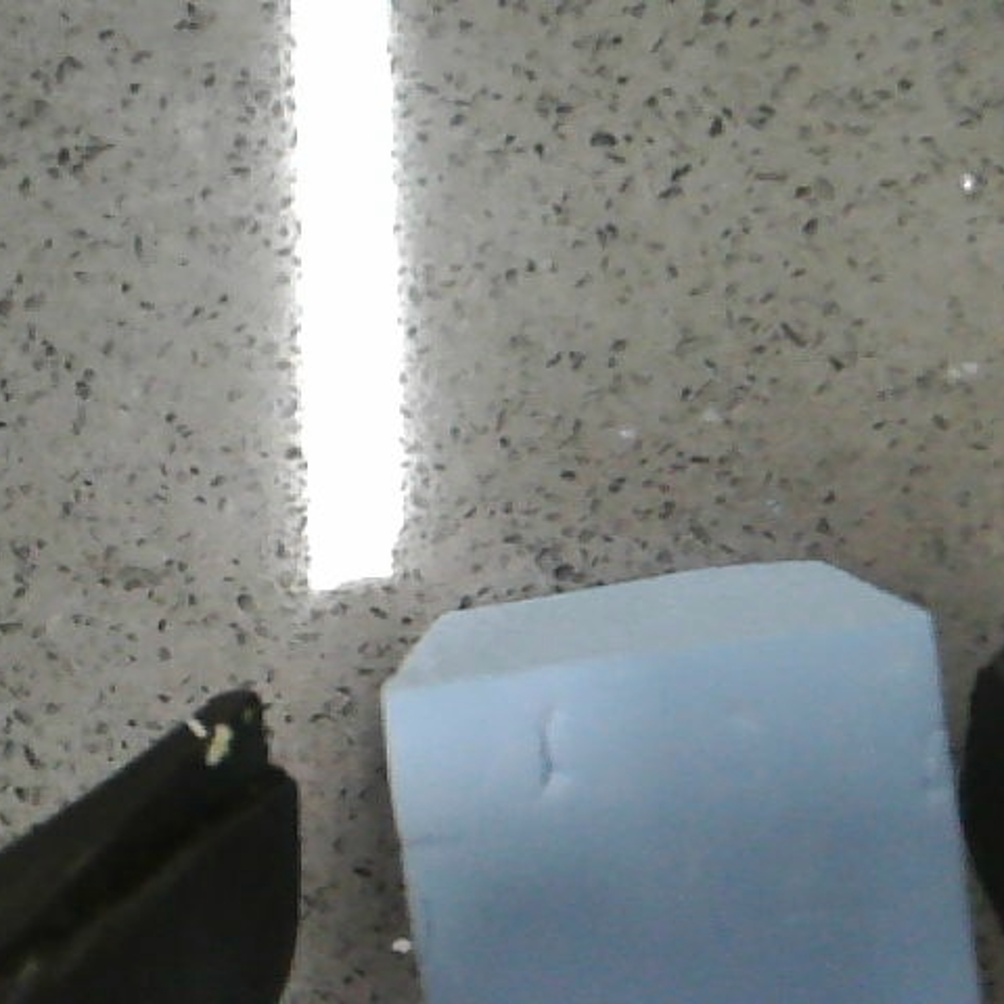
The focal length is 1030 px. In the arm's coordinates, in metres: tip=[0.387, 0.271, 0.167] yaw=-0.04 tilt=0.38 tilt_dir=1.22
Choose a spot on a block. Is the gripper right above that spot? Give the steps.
Block: at (672, 789)
Where the gripper would land: (628, 760)
Error right in the image ~ 0.004 m
Error up in the image ~ -0.001 m
Image right, in the arm's axes = (cos(yaw), sin(yaw)) = (cos(-0.04), sin(-0.04)) = (0.999, -0.040)
Image up, in the arm's axes = (-sin(yaw), cos(yaw)) = (0.040, 0.999)
Move = error right * image right + error up * image up = 0.004 * (0.999, -0.040) + (-0.001) * (0.040, 0.999) = (0.004, -0.001) m
Target = tip + move = (0.387, 0.271) + (0.004, -0.001) = (0.391, 0.270) m
Distance to move = sqrt(0.004**2 + (-0.001)**2) = 0.004 m
Lined up (within 0.02 m)? 0.004 < 0.02, so yes
